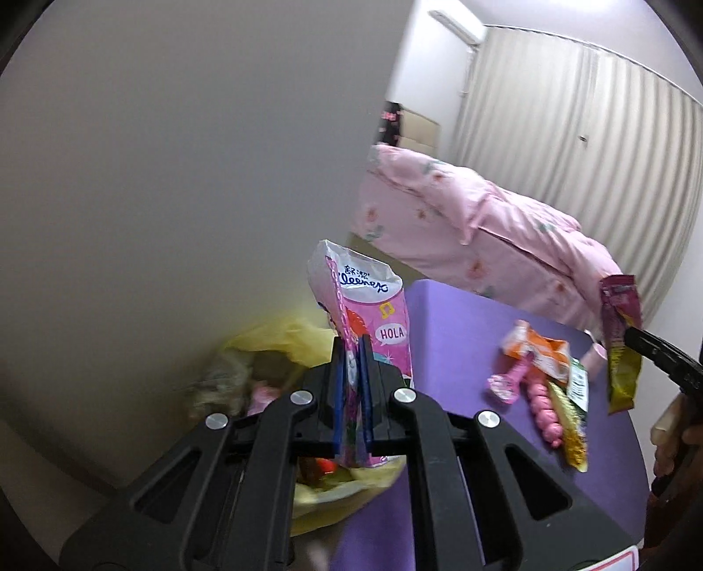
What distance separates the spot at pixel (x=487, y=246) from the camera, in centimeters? 81.5 cm
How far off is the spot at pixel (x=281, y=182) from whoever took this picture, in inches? 8.5 in
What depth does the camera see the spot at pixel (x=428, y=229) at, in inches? 39.7 in
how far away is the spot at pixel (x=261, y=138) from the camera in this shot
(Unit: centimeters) 18.2 cm
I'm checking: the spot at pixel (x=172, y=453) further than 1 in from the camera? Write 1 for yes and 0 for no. 1
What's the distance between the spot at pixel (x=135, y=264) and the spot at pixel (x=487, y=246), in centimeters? 91.2 cm
